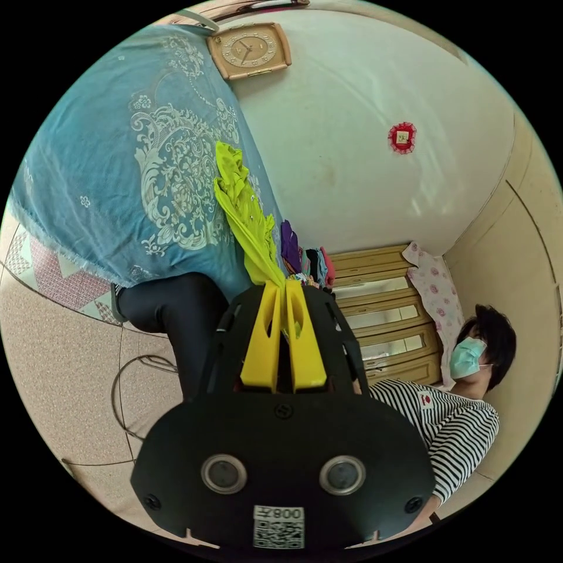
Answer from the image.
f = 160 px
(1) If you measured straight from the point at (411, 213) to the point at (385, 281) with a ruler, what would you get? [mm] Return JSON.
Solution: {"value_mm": 1398}
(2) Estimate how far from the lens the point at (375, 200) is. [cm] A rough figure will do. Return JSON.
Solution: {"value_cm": 209}
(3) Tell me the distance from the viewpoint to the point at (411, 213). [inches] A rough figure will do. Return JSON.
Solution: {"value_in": 87}
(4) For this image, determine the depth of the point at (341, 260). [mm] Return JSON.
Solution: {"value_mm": 3252}
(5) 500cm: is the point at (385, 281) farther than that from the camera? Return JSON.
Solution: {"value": false}
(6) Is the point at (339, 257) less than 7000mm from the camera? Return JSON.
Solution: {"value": true}
